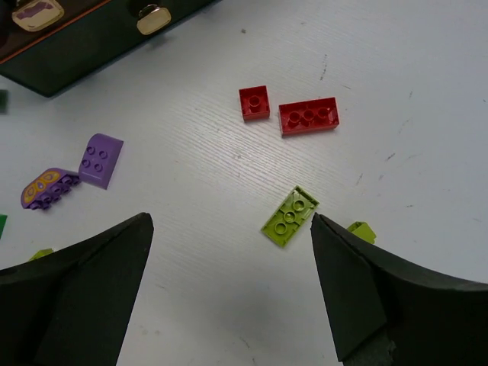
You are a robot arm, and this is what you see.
Prompt: Straight-line check: does the yellow-green plate at (290,216) lie within 500 mm of the fingertips? Return a boolean.
Response: true

Prompt: Picture-wise, does getting the yellow-green plate at (290,216) to the small red square brick at (254,103) require moving it down or up?
Response: up

Prompt: Looking through the camera, how would the longer red brick at (308,117) have to move, left/right, up/down and forward/back, to end up at the yellow-green plate at (290,216)?
Response: left by 23 mm; down by 113 mm; back by 9 mm

